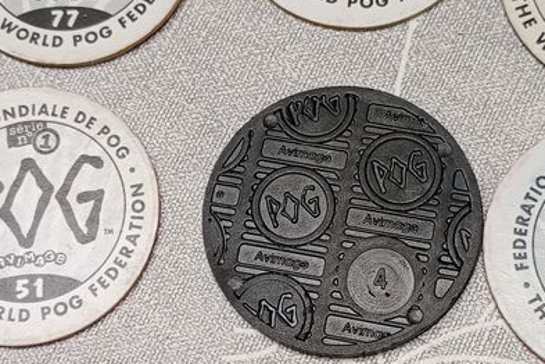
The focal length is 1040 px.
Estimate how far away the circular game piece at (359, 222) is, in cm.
15.7
